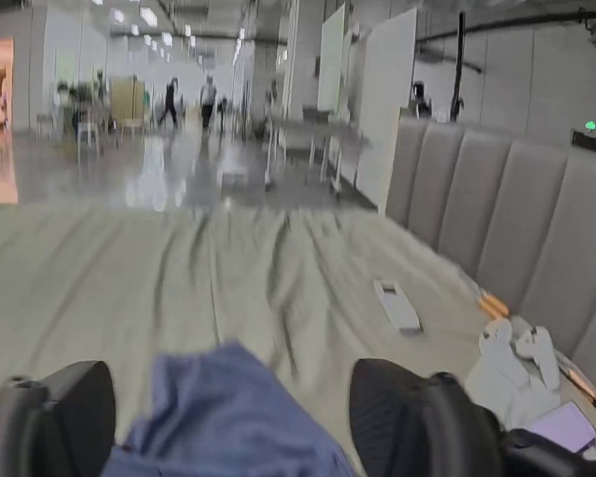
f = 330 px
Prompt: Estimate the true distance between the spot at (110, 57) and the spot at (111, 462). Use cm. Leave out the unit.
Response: 803.0

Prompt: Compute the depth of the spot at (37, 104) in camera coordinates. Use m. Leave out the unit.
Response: 4.875

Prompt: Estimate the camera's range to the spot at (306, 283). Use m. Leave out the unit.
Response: 0.648

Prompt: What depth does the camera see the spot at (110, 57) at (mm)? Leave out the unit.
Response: 5802

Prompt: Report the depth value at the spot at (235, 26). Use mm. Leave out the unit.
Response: 6480

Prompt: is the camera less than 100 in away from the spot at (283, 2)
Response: nope

